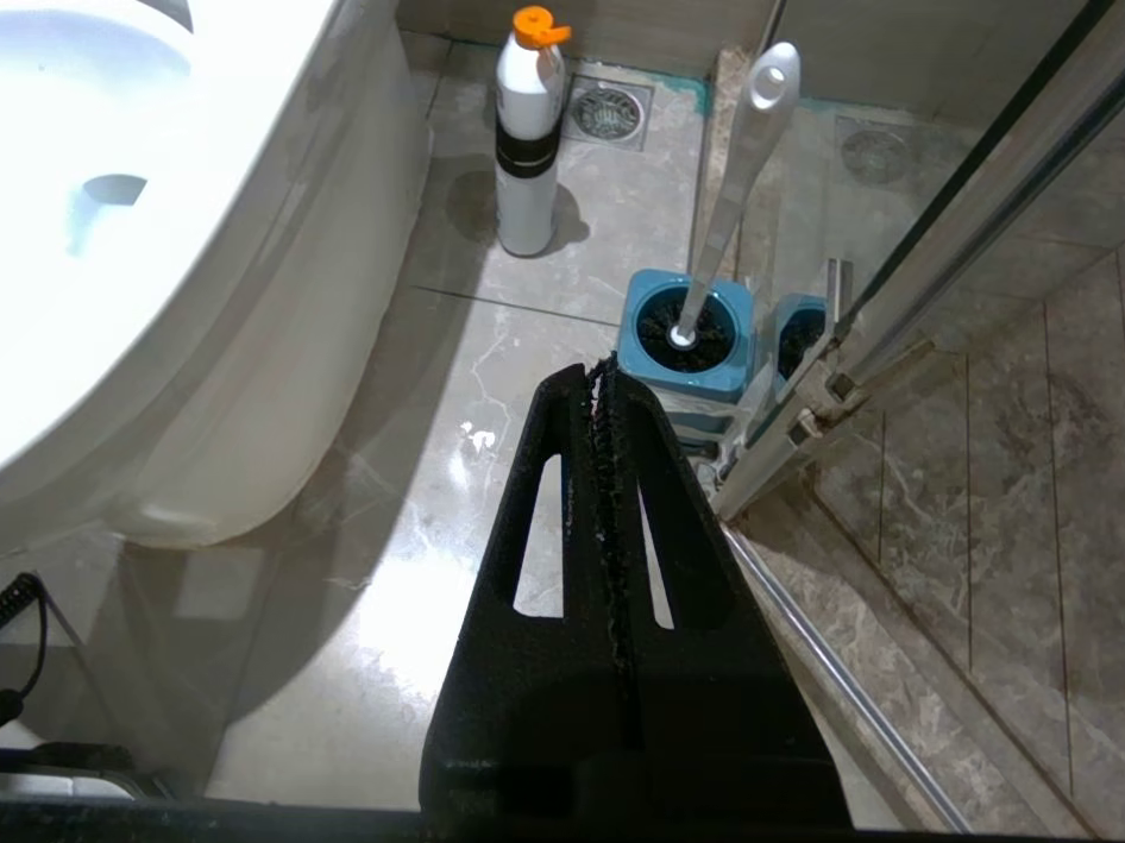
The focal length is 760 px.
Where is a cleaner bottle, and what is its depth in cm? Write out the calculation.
Pixel: (527, 144)
Edge pixels: (495, 128), (561, 133)
Apparent size = √((561 - 495)² + (133 - 128)²) = 66 px
Real size ≈ 6.0 cm
Distance = focal length · real size / apparent size = 760 · 6.0 / 66 = 69.1 cm
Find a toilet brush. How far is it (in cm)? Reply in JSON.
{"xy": [739, 178], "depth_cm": 41.6}
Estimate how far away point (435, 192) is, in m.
0.85
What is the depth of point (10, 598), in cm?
69.3
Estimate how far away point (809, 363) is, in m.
0.45
